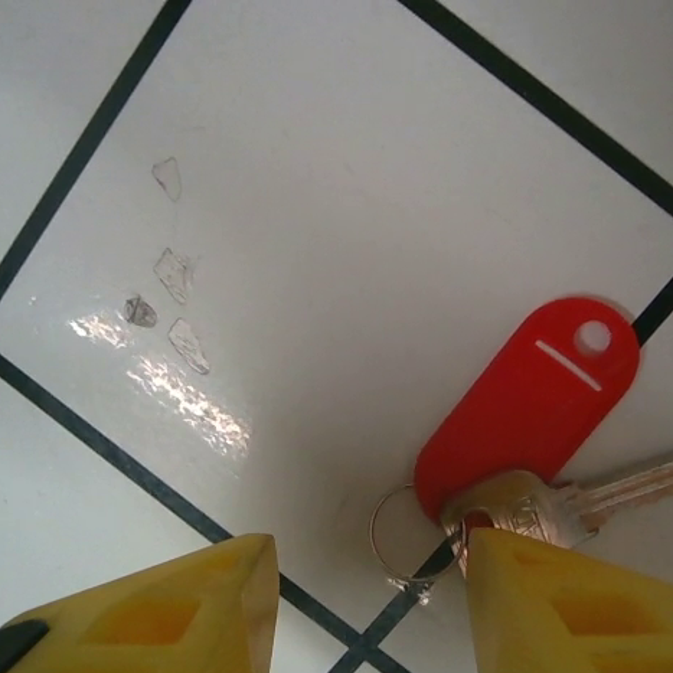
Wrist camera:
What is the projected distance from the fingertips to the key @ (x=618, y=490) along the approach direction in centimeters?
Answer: 1.3
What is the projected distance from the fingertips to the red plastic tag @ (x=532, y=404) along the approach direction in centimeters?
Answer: 1.8
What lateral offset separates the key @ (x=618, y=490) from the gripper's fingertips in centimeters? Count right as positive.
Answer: 4.5
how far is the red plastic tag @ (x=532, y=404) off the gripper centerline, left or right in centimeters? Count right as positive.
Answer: 2.9
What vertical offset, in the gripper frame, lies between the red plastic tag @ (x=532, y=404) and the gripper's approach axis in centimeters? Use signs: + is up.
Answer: 1.9
